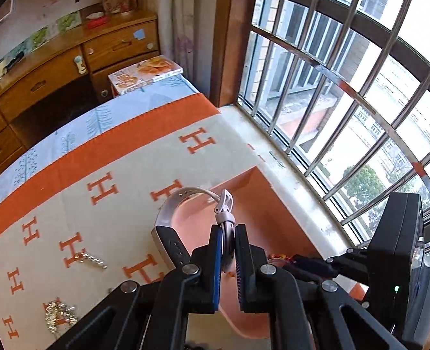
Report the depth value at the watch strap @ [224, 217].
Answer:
~11.8 cm
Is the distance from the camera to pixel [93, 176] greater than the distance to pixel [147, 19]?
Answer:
no
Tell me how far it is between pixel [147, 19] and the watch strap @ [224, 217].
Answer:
~88.4 cm
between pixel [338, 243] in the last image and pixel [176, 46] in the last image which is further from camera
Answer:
pixel [176, 46] in the last image
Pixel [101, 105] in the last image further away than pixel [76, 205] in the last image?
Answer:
yes
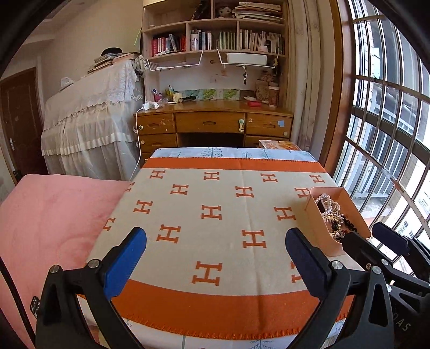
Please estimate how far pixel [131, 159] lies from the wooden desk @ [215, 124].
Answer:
~75.3 cm
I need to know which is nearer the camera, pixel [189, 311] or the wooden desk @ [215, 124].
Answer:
pixel [189, 311]
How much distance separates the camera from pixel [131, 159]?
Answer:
~126.5 cm
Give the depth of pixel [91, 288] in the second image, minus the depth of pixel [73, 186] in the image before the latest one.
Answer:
-22.4 cm
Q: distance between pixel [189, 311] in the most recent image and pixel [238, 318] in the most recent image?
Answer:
~7.5 cm
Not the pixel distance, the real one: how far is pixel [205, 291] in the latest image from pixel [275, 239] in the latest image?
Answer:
~17.1 cm
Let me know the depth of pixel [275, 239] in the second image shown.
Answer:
~30.4 cm
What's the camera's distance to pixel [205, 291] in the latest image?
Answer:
~22.5 cm
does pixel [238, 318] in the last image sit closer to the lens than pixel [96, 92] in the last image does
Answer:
yes
